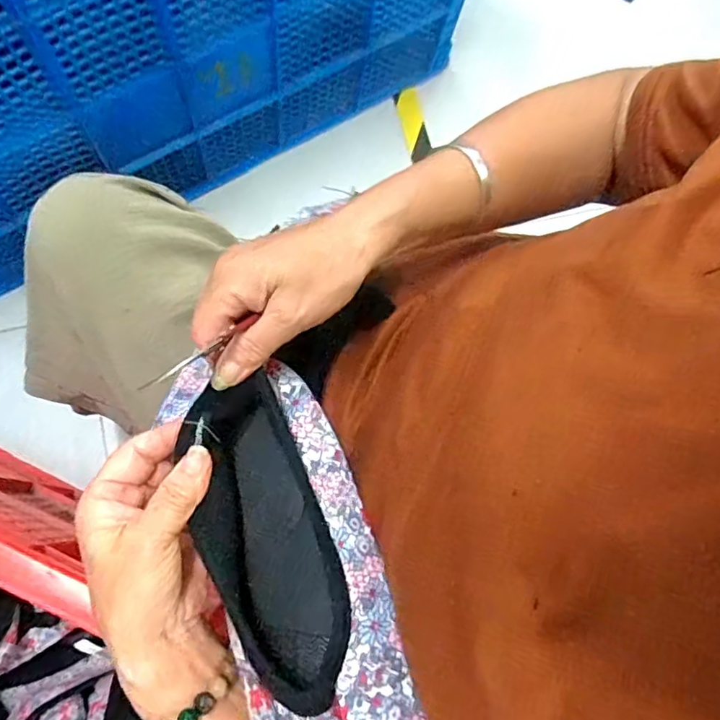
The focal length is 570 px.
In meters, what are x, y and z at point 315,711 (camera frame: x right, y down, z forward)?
(-0.019, 0.145, 0.233)

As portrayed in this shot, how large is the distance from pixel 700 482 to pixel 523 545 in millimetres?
62

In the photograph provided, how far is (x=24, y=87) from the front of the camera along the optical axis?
0.626 metres

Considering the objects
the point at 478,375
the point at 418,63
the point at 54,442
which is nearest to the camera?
the point at 478,375

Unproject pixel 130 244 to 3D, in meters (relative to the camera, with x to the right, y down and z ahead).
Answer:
(-0.162, -0.080, 0.382)

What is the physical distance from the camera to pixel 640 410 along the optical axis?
23.0 centimetres

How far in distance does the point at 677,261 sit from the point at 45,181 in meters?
0.809

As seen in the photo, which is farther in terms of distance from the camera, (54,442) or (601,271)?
(54,442)

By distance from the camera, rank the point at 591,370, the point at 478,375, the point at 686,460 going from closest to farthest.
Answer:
the point at 686,460 → the point at 591,370 → the point at 478,375

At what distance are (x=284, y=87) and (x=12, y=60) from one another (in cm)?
42.5

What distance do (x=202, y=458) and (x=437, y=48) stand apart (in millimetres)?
980

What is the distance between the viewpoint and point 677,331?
23.2 cm

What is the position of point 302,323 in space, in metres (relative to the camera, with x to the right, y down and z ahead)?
(-0.031, -0.018, 0.291)

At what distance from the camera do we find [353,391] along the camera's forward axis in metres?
0.373

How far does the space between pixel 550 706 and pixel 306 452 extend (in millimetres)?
154

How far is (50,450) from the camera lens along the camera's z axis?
0.934 meters

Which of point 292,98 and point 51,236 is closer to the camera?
point 51,236

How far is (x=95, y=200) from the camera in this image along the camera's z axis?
1.232 ft

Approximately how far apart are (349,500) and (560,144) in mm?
239

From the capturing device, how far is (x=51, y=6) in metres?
0.578

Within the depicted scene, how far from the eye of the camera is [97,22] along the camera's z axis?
628 millimetres

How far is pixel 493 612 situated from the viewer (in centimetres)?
21.8
